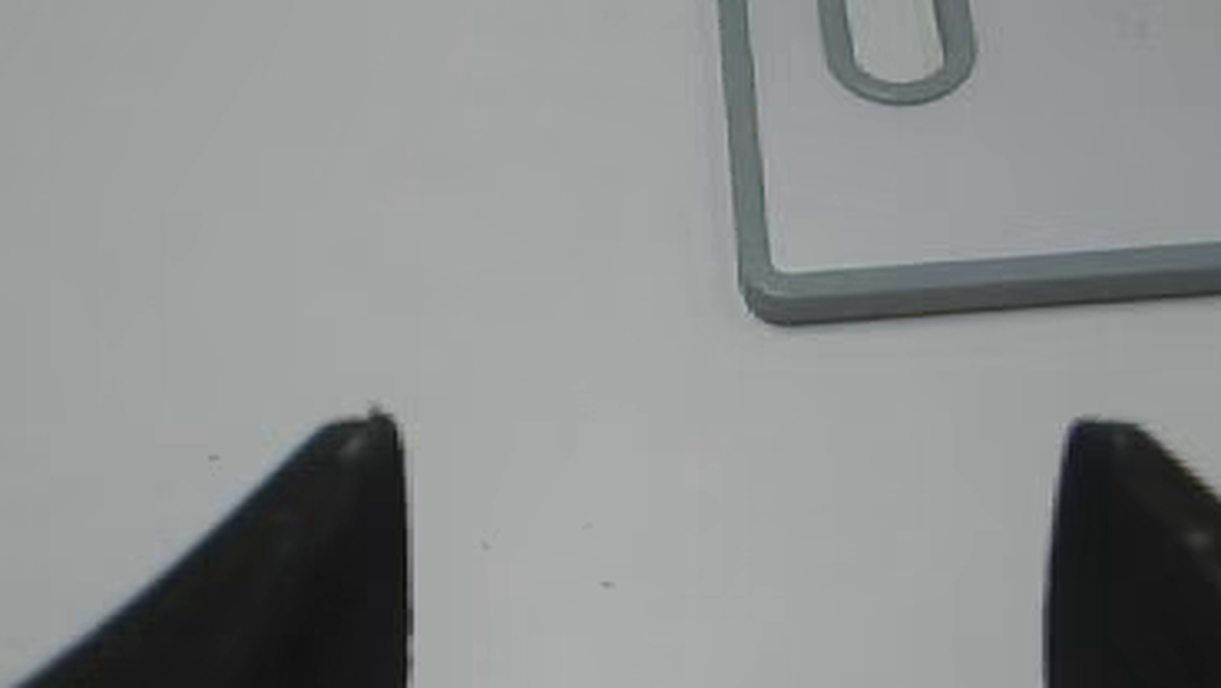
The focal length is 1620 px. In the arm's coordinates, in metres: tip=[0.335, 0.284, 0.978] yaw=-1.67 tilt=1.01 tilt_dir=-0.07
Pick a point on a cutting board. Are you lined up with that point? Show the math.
Cutting board: at (772, 262)
Going straight down, the gripper lands: below the image
Gap right in the image: about 0.007 m
Gap up in the image: about 0.165 m
Image right, in the arm's axes = (cos(yaw), sin(yaw)) = (cos(-1.67), sin(-1.67)) = (-0.099, -0.995)
Image up, in the arm's axes = (-sin(yaw), cos(yaw)) = (0.995, -0.099)
Move = gap right * image right + gap up * image up = 0.007 * (-0.099, -0.995) + 0.165 * (0.995, -0.099) = (0.163, -0.023) m
New position = tip + move = (0.335, 0.284) + (0.163, -0.023) = (0.498, 0.261) m
Distance to move = sqrt(0.163^2 + (-0.023)^2) = 0.165 m
Lined up (within 0.02 m)? 0.165 >= 0.02, so no
